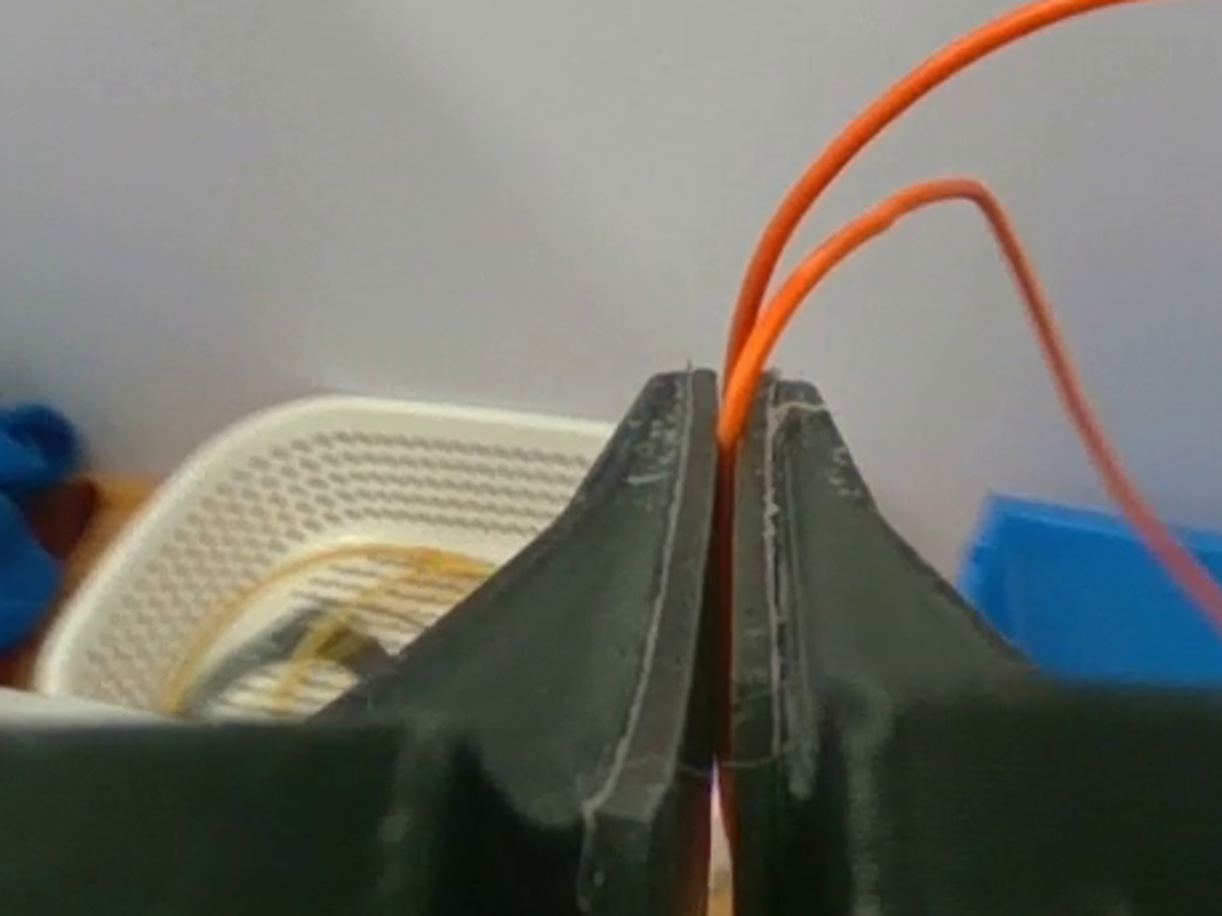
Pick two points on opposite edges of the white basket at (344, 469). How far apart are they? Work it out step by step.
Physical span ≈ 25.5 cm
Edges: (54, 626), (543, 416)
Apparent span = √((543 − 54)² + (626 − 416)²) = 532 px
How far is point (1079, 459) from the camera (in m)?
0.80
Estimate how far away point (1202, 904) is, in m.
0.03
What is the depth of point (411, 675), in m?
0.08
